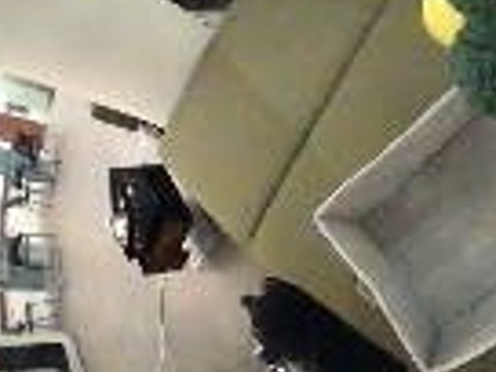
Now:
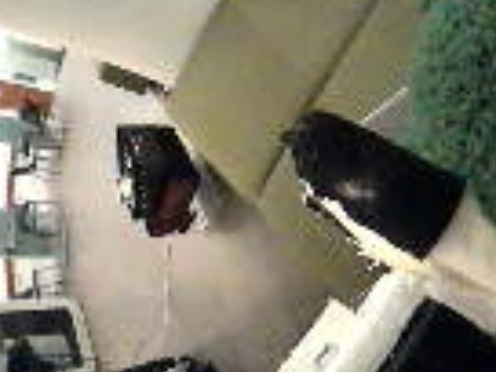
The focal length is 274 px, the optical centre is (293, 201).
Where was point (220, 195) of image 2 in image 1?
[213, 235]
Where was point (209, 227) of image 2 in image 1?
[203, 266]
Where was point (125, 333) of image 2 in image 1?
[121, 370]
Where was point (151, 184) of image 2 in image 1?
[144, 224]
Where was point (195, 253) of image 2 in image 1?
[189, 292]
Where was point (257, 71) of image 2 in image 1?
[245, 116]
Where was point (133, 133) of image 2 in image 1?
[125, 173]
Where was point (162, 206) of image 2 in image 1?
[155, 245]
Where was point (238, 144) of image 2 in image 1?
[229, 191]
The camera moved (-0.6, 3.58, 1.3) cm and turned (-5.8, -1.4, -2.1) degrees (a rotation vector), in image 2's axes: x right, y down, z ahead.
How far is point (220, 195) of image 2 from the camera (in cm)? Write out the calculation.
In image 1: (213, 235)
Lens distortion: small
Corrected for the turn = (213, 235) rotated by (5.8, 1.4, 2.1) degrees = (220, 204)
Shift in y = 204 − 195 = 9 px, too small to triangulate
Estimated depth ≈ 135.7 cm
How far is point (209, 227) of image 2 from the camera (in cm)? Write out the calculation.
In image 1: (203, 266)
Lens distortion: small
Corrected for the turn = (203, 266) rotated by (5.8, 1.4, 2.1) degrees = (210, 234)
Shift in y = 234 − 227 = 7 px, too small to triangulate
Estimated depth ≈ 138.5 cm
